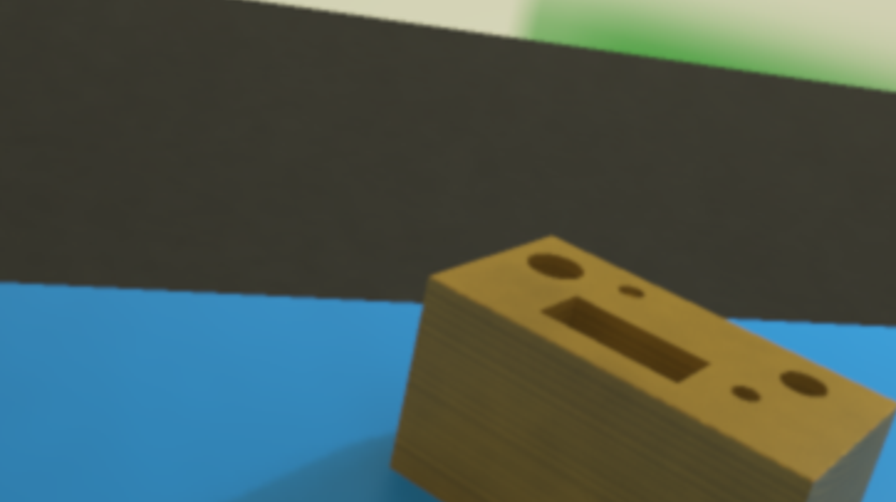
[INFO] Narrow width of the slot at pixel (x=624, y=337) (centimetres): 2
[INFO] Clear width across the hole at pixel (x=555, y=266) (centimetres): 2
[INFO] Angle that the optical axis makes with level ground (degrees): 23
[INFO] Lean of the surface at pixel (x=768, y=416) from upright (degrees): 89
